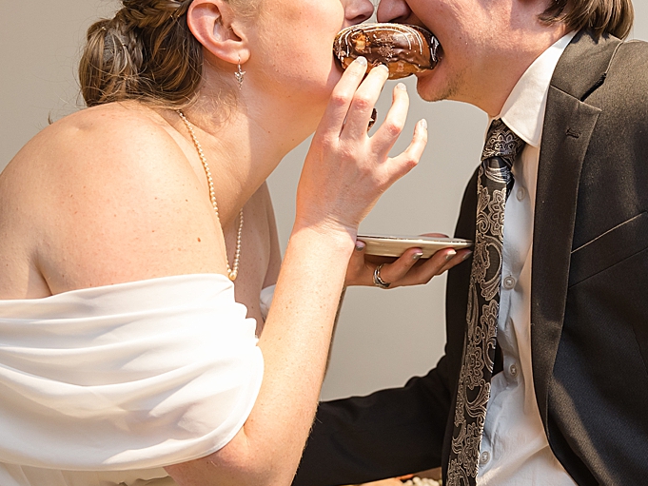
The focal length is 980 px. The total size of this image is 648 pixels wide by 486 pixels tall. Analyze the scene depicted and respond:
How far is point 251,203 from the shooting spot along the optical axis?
1.98 meters

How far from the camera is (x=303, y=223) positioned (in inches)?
58.7

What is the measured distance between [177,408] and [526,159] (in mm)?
721

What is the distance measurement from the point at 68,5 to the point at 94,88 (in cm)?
168

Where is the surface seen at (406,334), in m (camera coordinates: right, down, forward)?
(0.28, 0.30, 3.25)

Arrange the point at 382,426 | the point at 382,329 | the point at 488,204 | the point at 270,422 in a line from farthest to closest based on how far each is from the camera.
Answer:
1. the point at 382,329
2. the point at 382,426
3. the point at 488,204
4. the point at 270,422

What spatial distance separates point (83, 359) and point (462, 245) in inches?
26.6

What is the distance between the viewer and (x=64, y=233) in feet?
4.49

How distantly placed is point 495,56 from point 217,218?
577 millimetres

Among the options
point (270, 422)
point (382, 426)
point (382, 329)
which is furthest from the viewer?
point (382, 329)

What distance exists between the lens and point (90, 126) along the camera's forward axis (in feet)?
4.78

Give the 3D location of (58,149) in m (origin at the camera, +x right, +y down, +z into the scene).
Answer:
(-0.37, -0.13, 1.43)

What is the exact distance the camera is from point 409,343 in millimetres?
3255

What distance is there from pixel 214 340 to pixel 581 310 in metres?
0.56

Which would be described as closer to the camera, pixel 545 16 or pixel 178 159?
pixel 178 159

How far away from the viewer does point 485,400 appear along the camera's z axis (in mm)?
1590

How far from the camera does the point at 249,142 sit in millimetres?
1680

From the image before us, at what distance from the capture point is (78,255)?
1.35 meters

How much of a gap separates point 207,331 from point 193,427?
125 mm

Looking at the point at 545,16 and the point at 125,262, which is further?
the point at 545,16

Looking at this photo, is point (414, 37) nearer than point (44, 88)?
Yes

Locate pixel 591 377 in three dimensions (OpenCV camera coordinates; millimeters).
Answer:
(410, 206, 1471)

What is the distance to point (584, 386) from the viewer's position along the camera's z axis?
1.47 metres
